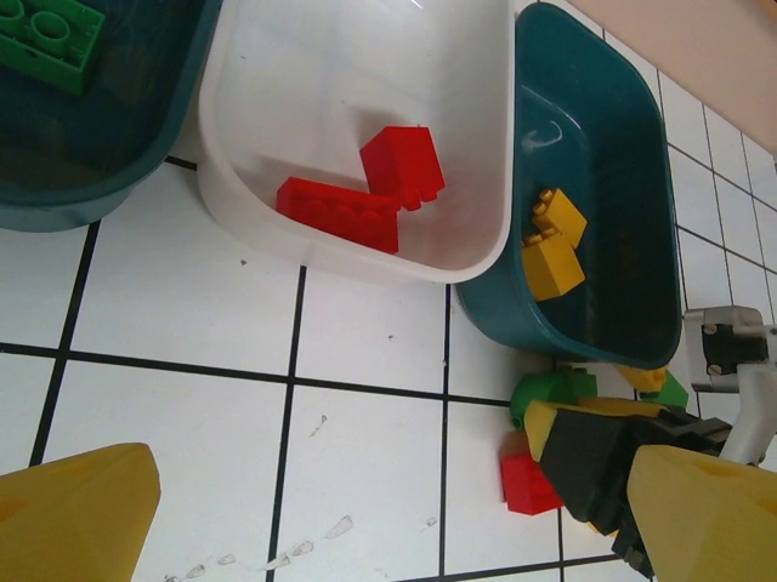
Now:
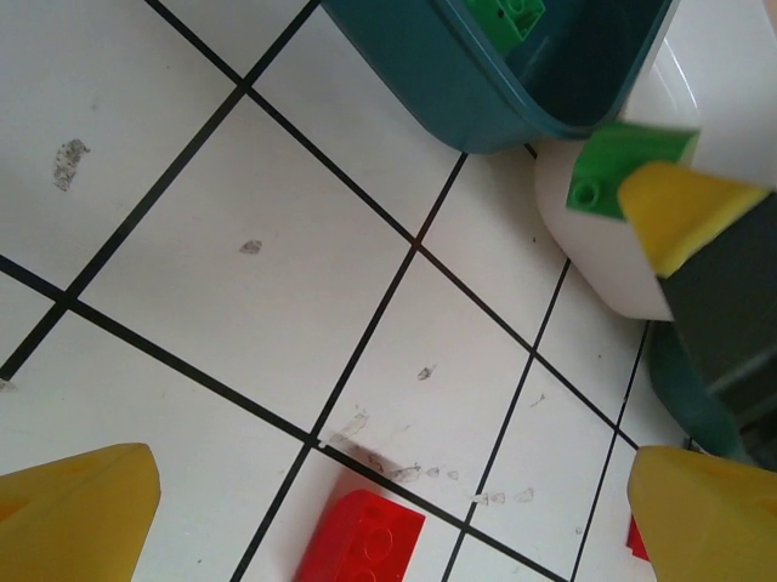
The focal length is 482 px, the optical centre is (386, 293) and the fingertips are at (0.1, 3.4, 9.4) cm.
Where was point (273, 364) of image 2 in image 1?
out of view
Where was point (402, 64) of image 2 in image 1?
out of view
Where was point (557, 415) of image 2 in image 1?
[353, 425]
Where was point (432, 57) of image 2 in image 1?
out of view
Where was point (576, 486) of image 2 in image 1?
[411, 478]
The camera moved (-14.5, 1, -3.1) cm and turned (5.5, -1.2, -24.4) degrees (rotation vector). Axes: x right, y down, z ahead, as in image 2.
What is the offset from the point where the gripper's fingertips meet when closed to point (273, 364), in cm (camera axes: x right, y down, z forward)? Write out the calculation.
Match in image 1: out of view, so can't triangulate
Estimated depth: about 18.5 cm
Right of the camera = (x - centre x) * depth / focal length = (273 - 386) * 18.5 / 482 = -4.3 cm
Down from the camera = (y - centre y) * depth / focal length = (364 - 293) * 18.5 / 482 = 2.7 cm
From the fingertips = (right, down, depth) - fingertips = (-4.3, 2.7, 18.5) - (0.1, 3.4, 9.4) = (-4.4, -0.7, 9.1) cm
Between the fingers? no
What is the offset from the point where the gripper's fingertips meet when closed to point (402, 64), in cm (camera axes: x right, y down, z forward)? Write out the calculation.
Match in image 1: out of view, so can't triangulate
Estimated depth: about 19.8 cm
Right of the camera = (x - centre x) * depth / focal length = (402 - 386) * 19.8 / 482 = 0.7 cm
Down from the camera = (y - centre y) * depth / focal length = (64 - 293) * 19.8 / 482 = -9.4 cm
From the fingertips = (right, down, depth) - fingertips = (0.7, -9.4, 19.8) - (0.1, 3.4, 9.4) = (0.6, -12.8, 10.4) cm
Between the fingers? no
